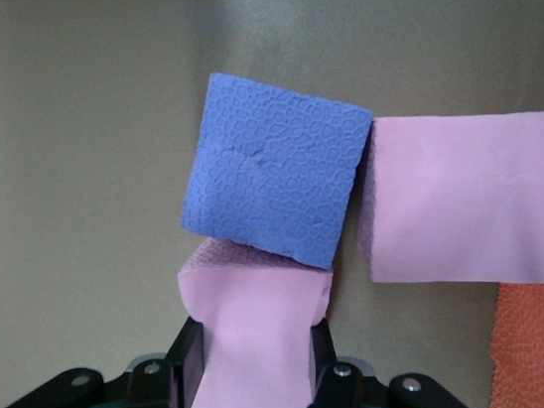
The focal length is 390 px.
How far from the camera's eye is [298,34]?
0.185 meters

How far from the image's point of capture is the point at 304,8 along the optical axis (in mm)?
183

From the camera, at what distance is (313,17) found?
183 mm

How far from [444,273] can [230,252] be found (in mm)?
75

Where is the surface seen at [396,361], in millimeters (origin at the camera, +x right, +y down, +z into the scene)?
(67, 85, 204)

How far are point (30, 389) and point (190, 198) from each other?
0.188 m

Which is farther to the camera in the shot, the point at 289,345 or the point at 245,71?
the point at 245,71

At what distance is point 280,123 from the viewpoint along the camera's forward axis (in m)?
0.135

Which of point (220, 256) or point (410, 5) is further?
point (410, 5)

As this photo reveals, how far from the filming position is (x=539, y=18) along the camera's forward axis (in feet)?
0.559

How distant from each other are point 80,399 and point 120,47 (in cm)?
16.5

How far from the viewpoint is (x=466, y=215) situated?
12.9 cm

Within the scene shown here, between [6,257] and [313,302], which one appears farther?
[6,257]

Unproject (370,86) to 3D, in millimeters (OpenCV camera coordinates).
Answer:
(48, -57, 184)

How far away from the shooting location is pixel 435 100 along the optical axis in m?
0.182

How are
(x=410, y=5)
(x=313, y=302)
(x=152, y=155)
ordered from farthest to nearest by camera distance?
(x=152, y=155)
(x=410, y=5)
(x=313, y=302)

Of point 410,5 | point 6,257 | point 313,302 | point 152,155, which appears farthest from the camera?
point 6,257

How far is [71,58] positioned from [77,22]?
0.018 meters

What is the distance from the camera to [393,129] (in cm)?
12.9

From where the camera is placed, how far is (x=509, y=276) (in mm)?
130

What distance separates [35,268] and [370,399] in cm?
20.1

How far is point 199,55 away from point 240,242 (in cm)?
10.4

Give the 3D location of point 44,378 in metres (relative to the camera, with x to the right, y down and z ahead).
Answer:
(-0.138, 0.106, 0.234)
